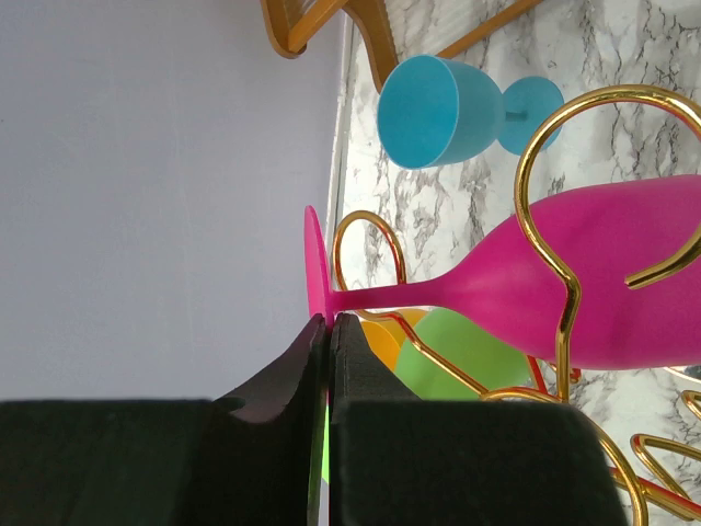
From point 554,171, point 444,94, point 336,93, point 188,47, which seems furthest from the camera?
point 336,93

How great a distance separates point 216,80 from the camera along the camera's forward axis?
53.2 centimetres

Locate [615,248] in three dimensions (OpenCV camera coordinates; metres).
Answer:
(0.094, -0.007, 0.153)

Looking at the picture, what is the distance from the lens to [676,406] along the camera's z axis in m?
0.377

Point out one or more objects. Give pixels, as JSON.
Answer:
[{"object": "wine glass", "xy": [482, 289]}]

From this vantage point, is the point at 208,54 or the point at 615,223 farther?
the point at 208,54

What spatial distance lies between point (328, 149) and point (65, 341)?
1.477 feet

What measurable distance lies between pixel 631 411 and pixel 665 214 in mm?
332

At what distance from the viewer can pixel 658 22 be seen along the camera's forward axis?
331 millimetres

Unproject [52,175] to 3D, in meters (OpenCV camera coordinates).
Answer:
(-0.327, -0.100, 0.460)

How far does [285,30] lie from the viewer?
0.437m

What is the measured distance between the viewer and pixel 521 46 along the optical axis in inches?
16.30

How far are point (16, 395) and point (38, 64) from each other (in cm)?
38.4

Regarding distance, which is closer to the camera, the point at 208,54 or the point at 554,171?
the point at 554,171

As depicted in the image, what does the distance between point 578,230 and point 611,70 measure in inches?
11.36

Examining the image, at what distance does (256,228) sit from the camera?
65.3 cm

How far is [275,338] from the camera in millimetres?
765

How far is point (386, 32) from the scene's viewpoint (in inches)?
20.85
